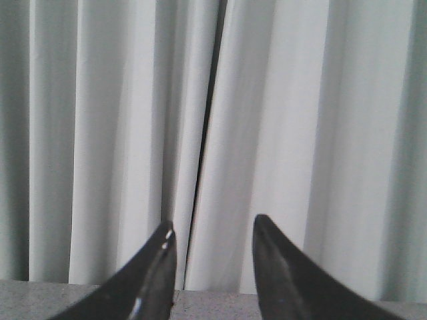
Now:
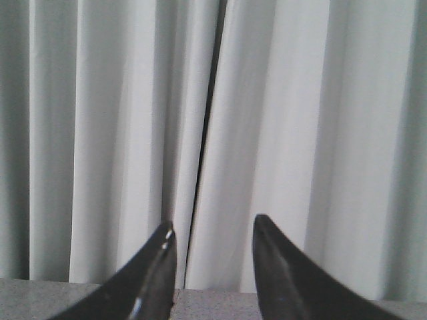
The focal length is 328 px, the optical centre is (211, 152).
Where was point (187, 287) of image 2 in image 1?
[186, 288]
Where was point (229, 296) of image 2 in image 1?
[229, 296]
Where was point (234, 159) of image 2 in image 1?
[234, 159]
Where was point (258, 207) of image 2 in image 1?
[258, 207]
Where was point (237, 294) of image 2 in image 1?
[236, 295]
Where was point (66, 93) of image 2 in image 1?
[66, 94]
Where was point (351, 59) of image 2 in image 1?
[350, 60]
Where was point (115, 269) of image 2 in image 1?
[115, 270]
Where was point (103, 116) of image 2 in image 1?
[102, 117]
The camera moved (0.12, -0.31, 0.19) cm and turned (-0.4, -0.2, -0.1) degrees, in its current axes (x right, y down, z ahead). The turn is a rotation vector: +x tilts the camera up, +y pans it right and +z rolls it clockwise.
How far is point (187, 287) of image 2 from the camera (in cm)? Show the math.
Same point in image 1: (186, 288)
Lens distortion: small
Without the rotation = (186, 288) rotated by (0.4, 0.2, 0.1) degrees = (187, 285)
Shift in y = 285 - 287 = -2 px, too small to triangulate
Depth ≈ 68.7 cm
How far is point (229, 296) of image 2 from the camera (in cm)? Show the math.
Same point in image 1: (229, 296)
Lens distortion: small
Without the rotation = (229, 296) rotated by (0.4, 0.2, 0.1) degrees = (230, 293)
Shift in y = 293 - 296 = -3 px, too small to triangulate
Depth ≈ 66.3 cm
